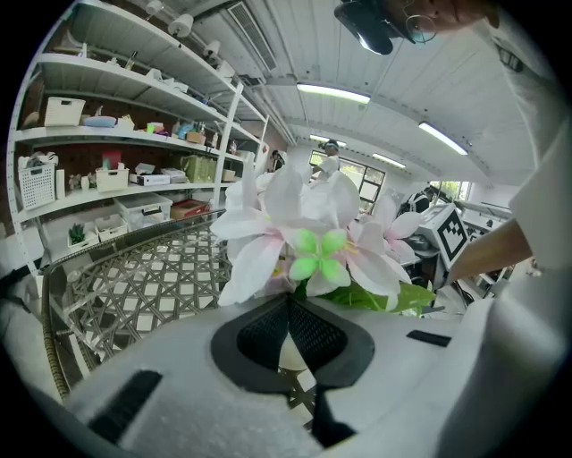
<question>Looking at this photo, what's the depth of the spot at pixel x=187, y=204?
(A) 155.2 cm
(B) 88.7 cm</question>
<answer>A</answer>
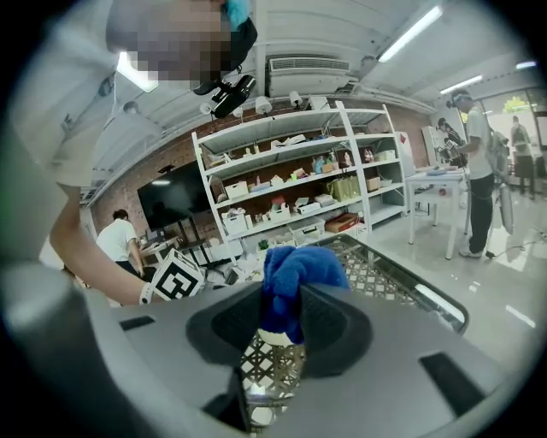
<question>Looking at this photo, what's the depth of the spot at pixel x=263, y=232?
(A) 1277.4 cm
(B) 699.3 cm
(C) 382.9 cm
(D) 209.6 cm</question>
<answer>D</answer>
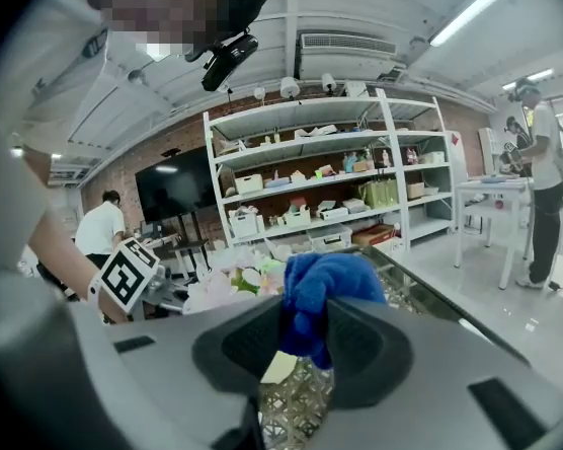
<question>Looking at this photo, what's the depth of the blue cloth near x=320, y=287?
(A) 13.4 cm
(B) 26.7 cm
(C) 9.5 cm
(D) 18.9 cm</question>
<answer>C</answer>
